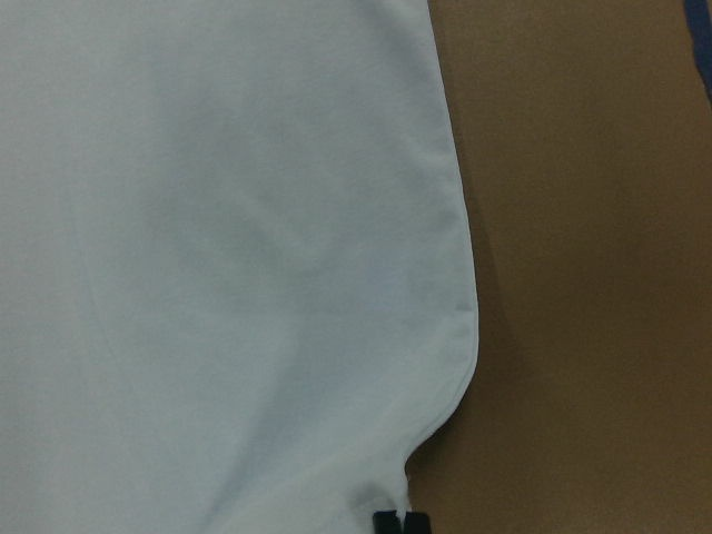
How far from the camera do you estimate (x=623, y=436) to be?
223 millimetres

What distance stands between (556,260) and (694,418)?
0.288 feet

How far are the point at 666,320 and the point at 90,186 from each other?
28.2cm

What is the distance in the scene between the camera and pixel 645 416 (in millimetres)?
222

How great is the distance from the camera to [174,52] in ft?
0.854

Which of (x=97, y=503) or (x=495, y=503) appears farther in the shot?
(x=97, y=503)

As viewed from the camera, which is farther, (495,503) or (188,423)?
(188,423)

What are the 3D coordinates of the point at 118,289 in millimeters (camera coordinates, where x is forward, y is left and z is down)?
(259, 120, 12)

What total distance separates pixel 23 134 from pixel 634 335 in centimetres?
31.6

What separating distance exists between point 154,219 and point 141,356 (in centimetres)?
6.9

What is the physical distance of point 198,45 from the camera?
259 millimetres

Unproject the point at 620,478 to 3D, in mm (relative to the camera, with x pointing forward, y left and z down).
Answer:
(222, -114, 92)

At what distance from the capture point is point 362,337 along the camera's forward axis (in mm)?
240

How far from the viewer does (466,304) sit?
9.21 inches

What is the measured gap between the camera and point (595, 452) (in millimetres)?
224

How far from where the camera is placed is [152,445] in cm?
25.2

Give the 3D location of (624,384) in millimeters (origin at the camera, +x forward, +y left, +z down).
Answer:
(224, -116, 52)

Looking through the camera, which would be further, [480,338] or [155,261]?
[155,261]

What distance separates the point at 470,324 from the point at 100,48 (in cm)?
23.3

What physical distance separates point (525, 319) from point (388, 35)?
0.148 meters

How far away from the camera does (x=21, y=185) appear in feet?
0.883
